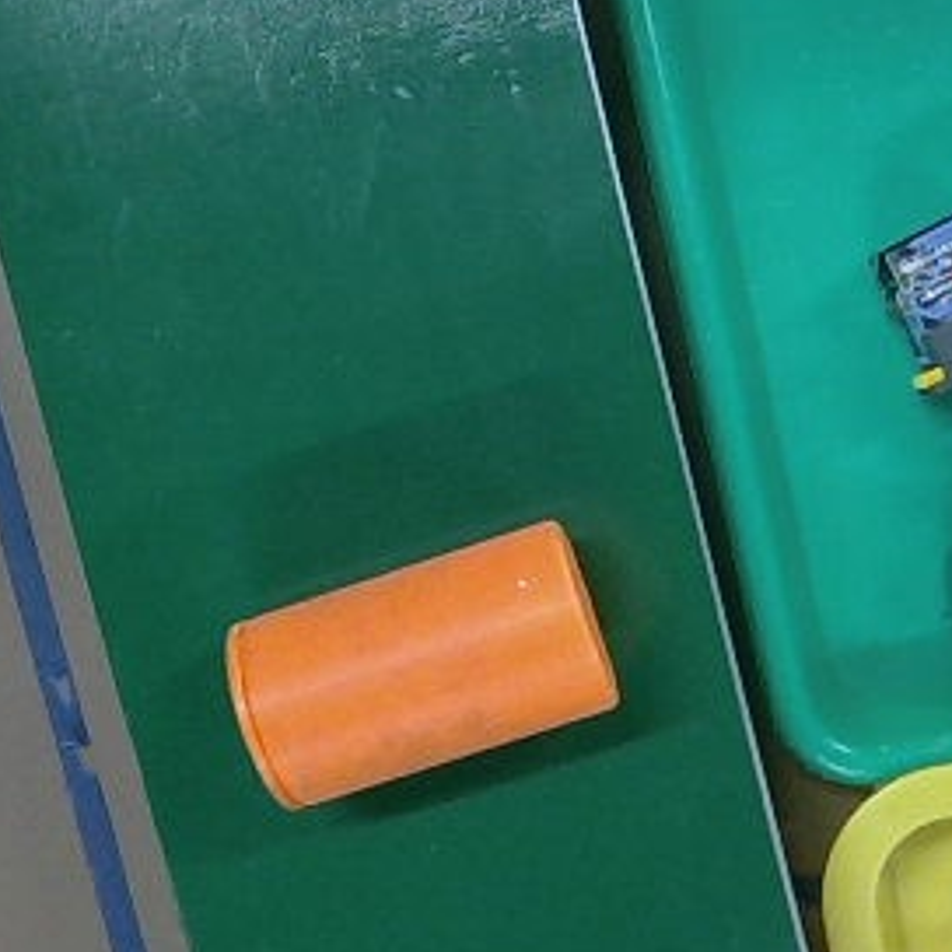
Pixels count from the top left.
- How wide is the orange cylinder, so I know how far to open the claw, in millimeters?
- approximately 44 millimeters
- Okay, and how long is the orange cylinder, in millimeters?
- approximately 83 millimeters
